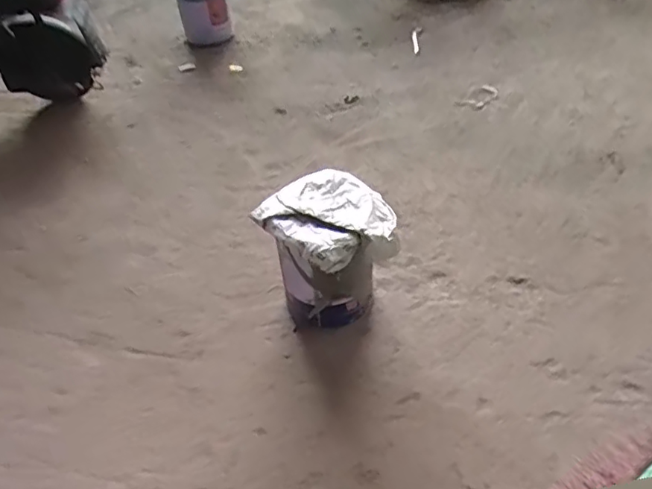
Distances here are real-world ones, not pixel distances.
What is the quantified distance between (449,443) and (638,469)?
37.6 cm

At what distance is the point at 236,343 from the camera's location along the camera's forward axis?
1.492 metres

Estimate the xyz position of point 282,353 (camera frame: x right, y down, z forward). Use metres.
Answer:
(-0.114, 0.288, 1.483)

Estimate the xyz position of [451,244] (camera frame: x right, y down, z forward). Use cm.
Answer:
(40.4, -0.1, 181.3)

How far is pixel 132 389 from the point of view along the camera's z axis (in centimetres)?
142.0

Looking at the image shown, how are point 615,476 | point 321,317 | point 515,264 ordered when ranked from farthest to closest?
point 515,264 → point 321,317 → point 615,476

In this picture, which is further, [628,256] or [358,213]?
[628,256]

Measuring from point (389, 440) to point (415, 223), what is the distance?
79.7 cm

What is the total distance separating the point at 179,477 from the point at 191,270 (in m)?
0.599

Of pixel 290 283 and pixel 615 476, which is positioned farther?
pixel 290 283

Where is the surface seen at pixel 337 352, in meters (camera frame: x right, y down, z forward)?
(0.030, 0.285, 1.484)

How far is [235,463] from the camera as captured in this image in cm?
128.9

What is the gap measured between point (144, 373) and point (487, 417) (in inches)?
33.82

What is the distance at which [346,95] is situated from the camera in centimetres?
271.1

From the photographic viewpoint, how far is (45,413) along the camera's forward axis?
144.4 centimetres

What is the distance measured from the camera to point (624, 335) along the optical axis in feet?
4.876

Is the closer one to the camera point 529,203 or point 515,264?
point 515,264

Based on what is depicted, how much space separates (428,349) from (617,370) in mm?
467

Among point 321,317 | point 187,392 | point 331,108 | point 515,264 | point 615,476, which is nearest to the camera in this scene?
point 615,476

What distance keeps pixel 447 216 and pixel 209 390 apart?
0.998 meters

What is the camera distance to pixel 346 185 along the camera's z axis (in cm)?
149.9

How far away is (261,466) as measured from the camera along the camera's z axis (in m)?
1.264

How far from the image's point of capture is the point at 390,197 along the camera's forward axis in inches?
76.68
